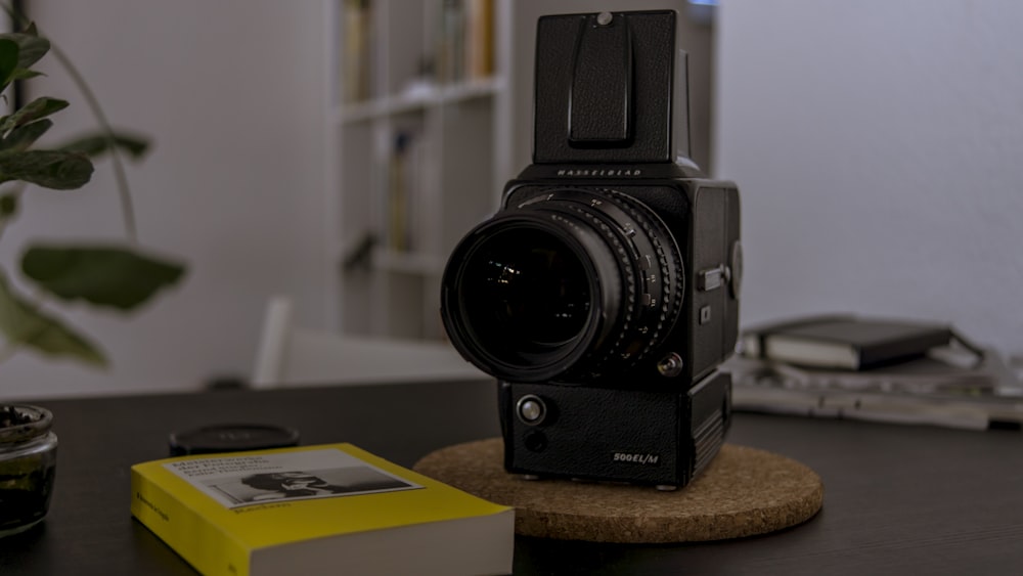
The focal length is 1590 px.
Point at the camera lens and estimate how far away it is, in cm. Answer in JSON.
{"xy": [562, 288], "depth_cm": 70.0}
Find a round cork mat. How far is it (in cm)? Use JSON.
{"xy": [641, 508], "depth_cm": 68.8}
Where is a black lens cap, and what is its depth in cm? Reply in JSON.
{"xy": [231, 439], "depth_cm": 80.2}
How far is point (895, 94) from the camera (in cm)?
111.3
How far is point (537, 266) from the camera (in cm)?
70.0
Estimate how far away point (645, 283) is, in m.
0.69
